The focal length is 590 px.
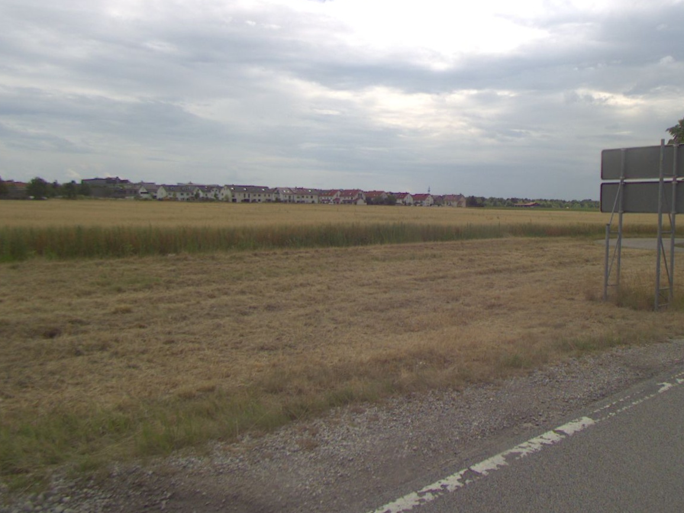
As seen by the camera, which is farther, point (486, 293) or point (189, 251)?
point (189, 251)

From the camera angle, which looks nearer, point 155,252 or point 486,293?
point 486,293

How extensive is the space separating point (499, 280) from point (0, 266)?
11.6 metres

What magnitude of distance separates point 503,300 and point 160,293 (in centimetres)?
630

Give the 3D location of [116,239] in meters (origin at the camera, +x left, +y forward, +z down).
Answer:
(6.77, 18.75, -0.51)

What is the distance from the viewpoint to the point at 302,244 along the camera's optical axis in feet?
73.5

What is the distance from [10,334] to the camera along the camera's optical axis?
7.62 meters

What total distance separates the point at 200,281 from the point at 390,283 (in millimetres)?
3988

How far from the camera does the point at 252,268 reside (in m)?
15.1

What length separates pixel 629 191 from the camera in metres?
10.9

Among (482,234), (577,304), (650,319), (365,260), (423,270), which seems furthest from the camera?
(482,234)

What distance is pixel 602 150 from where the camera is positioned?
11.2 metres

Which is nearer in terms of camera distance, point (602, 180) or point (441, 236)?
point (602, 180)

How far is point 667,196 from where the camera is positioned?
10175 millimetres

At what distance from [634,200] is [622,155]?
2.93ft

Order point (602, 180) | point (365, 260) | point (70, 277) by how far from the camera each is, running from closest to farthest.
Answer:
point (602, 180)
point (70, 277)
point (365, 260)

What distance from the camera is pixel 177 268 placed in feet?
48.3

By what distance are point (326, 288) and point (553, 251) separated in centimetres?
1279

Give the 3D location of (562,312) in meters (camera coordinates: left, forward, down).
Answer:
(-3.56, 9.22, 0.89)

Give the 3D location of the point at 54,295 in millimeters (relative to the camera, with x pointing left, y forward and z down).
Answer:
(4934, 10885, 624)

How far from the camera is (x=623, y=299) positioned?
10314mm

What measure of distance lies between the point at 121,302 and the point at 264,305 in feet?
7.65

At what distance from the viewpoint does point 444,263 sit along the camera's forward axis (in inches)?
655
